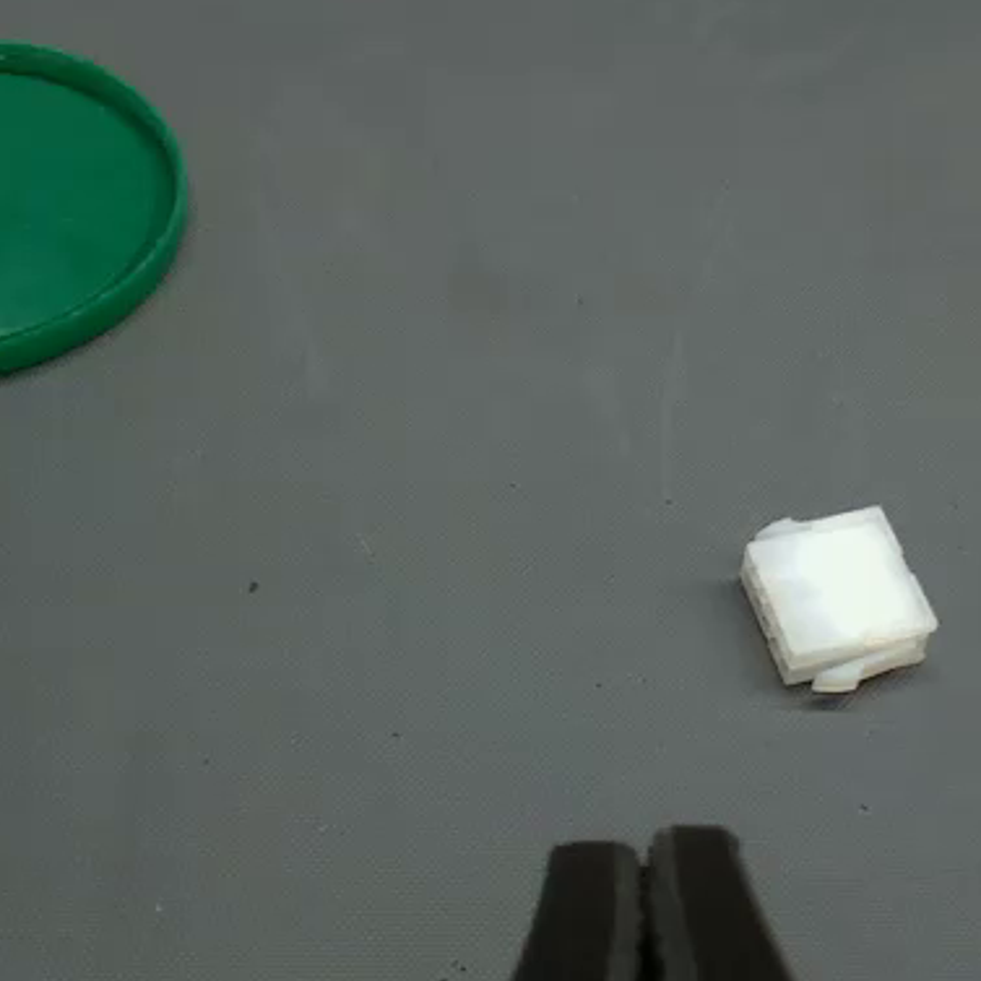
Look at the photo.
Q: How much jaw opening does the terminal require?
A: 26mm
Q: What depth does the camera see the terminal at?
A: 250mm
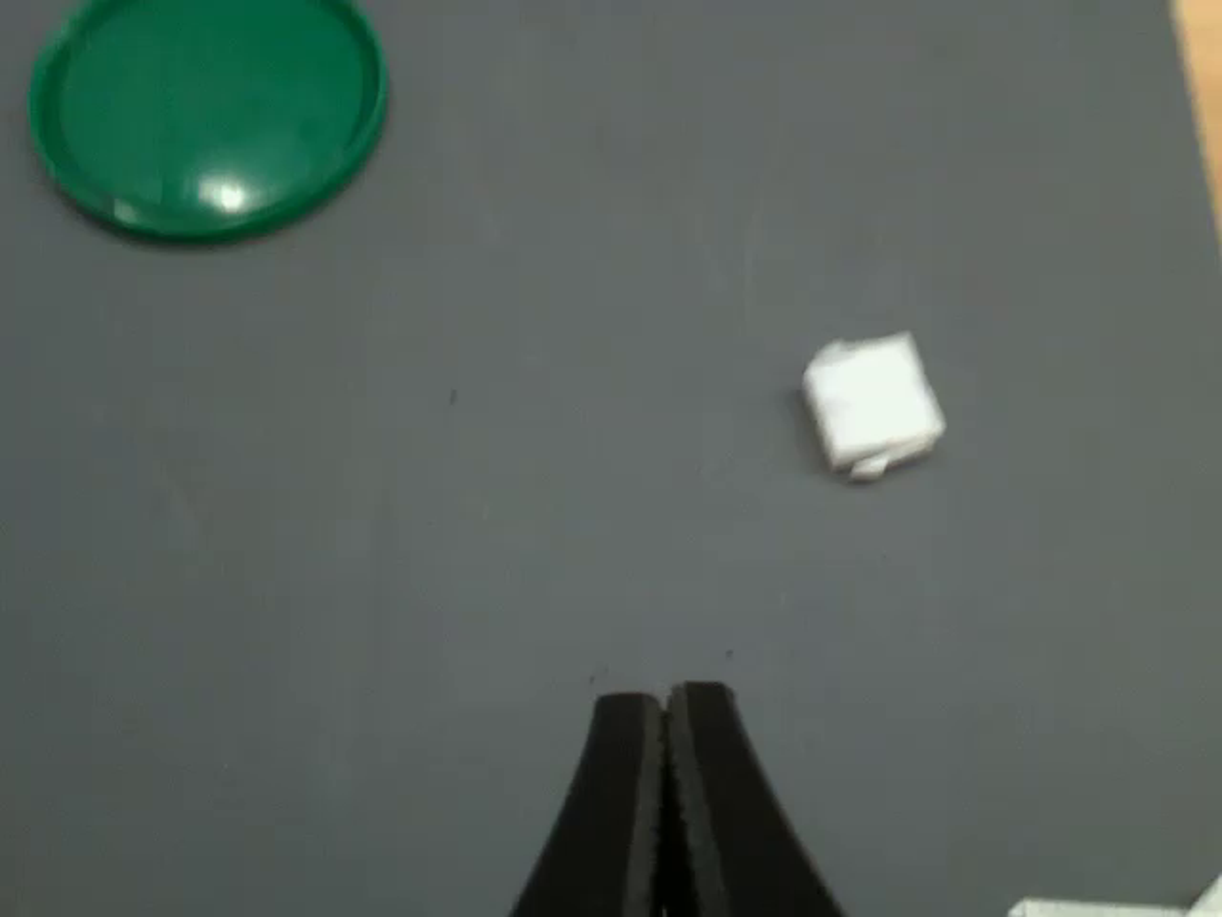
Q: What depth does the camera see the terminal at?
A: 255mm
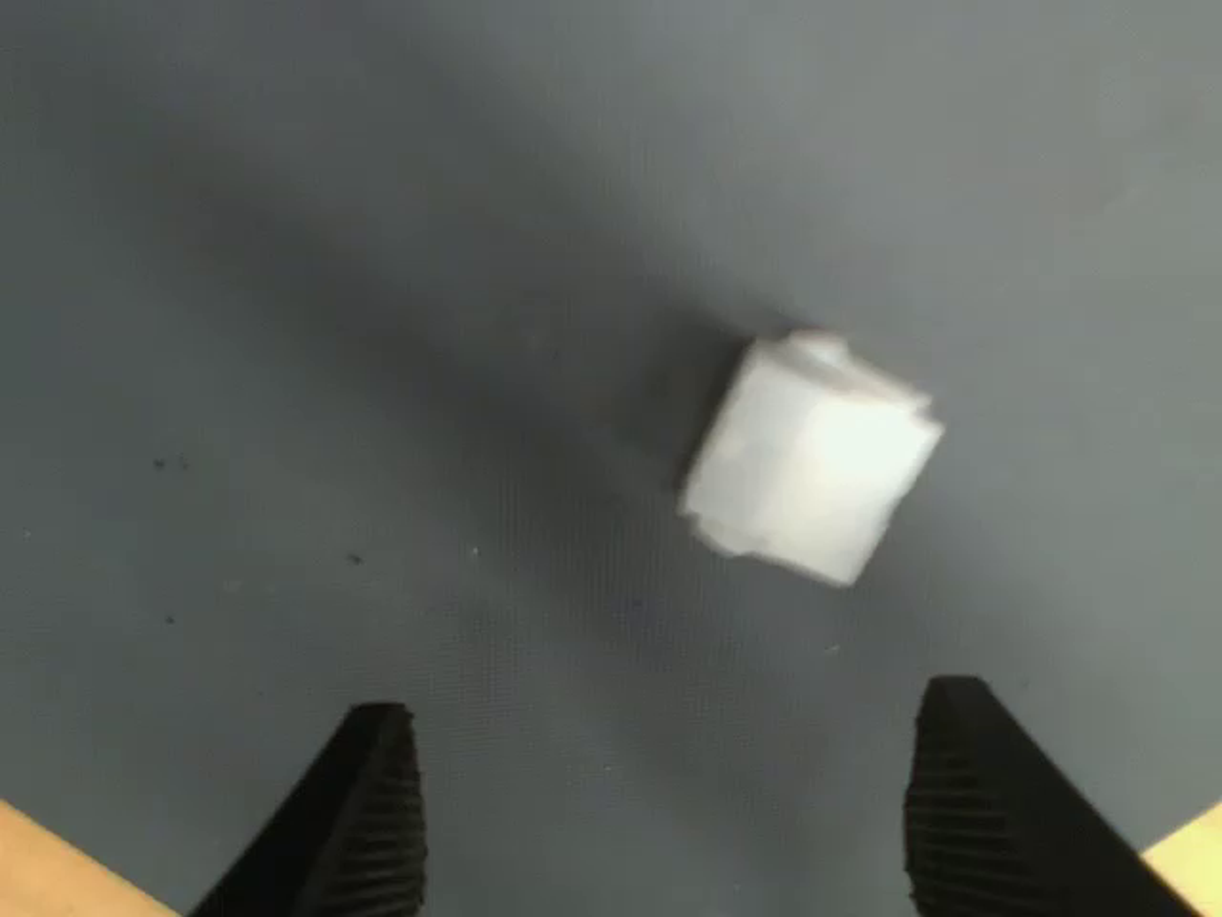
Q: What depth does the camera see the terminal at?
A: 146mm
